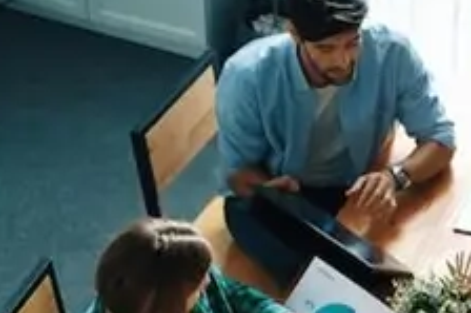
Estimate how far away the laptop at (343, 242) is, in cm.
346.1
